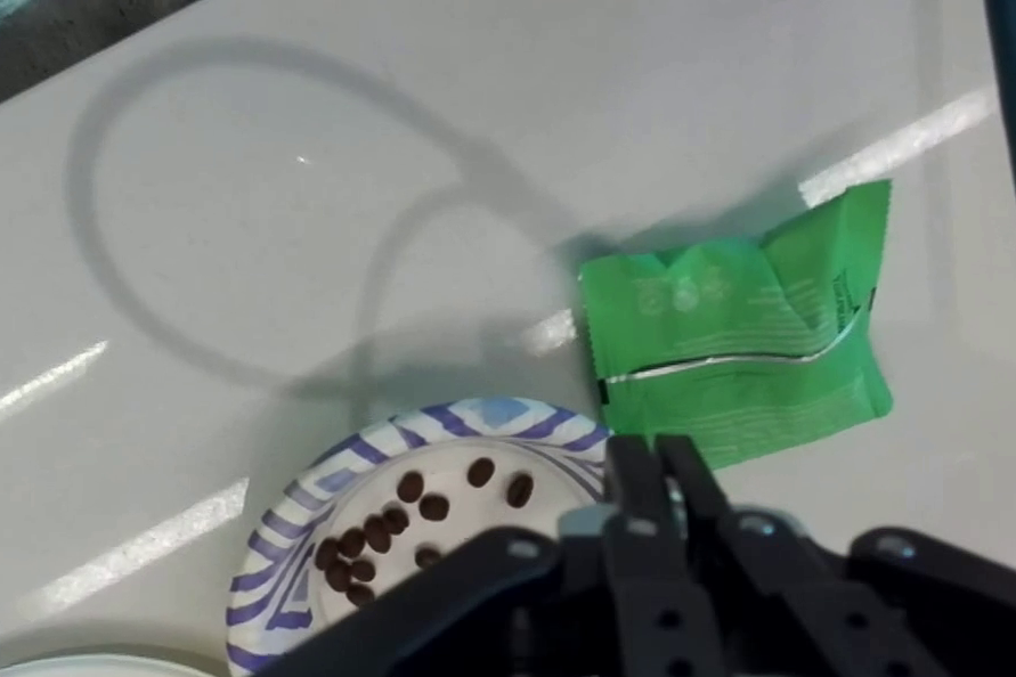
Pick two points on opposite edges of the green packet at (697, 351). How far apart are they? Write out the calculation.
True size ≈ 8.9 cm
Edges: (599, 379), (871, 303)
Size in the image = sqrt((871 - 599)^2 + (379 - 303)^2) = 282 px
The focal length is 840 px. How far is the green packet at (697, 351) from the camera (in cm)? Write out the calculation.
Depth = focal length * true size / size in the image = 840 * 8.9 / 282 = 26.5 cm
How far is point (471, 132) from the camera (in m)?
0.245
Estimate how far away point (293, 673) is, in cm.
9.5
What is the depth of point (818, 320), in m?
0.253
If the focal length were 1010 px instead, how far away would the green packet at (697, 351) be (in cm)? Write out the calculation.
Depth = focal length * true size / size in the image = 1010 * 8.9 / 282 = 31.9 cm
